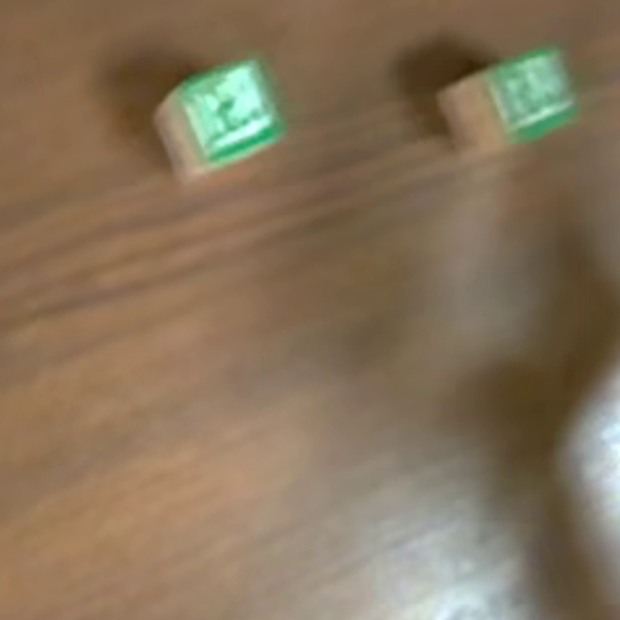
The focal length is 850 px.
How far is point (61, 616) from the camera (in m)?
0.32
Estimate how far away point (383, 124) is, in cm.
34.6
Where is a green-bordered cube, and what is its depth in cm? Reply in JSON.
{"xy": [218, 116], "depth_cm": 29.8}
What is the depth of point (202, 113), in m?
0.29
